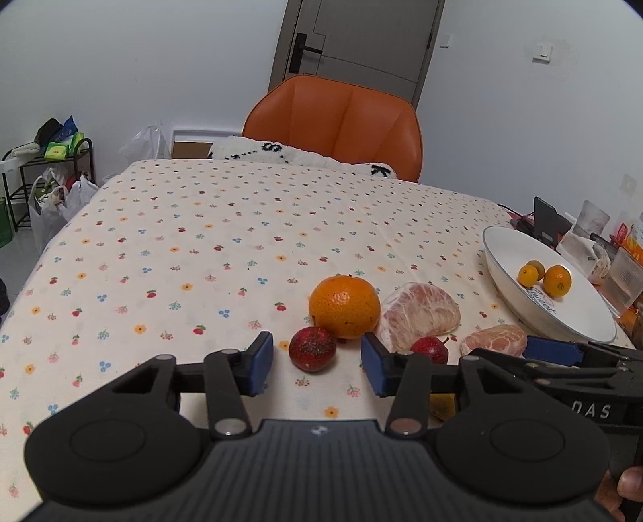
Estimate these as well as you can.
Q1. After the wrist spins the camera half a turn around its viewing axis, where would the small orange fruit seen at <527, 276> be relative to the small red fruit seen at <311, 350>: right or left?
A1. left

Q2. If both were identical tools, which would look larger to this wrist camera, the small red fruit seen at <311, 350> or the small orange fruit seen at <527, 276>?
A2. the small red fruit

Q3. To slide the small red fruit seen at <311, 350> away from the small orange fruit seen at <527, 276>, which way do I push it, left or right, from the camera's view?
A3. left

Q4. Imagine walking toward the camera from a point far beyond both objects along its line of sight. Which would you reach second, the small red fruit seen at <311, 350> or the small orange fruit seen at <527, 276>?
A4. the small red fruit

